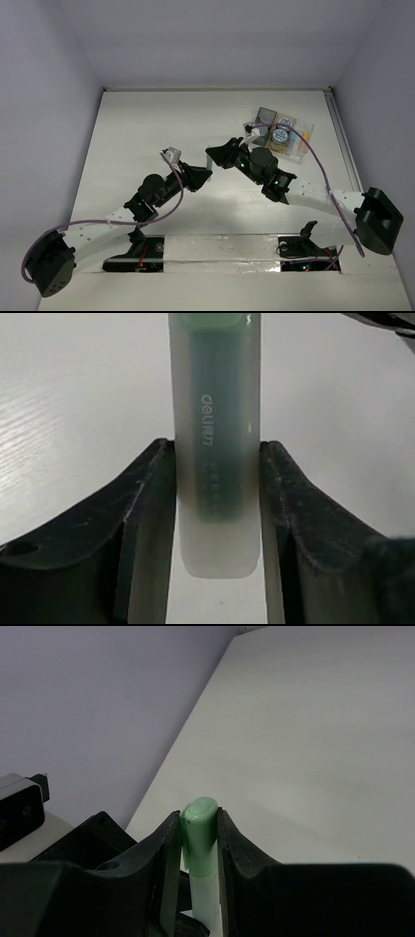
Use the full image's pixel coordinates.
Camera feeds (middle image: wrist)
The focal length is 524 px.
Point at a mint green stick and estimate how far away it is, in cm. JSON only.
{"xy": [212, 332], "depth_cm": 12.8}
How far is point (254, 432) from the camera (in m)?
0.139
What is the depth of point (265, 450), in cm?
13.2
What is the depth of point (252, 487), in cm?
14.2
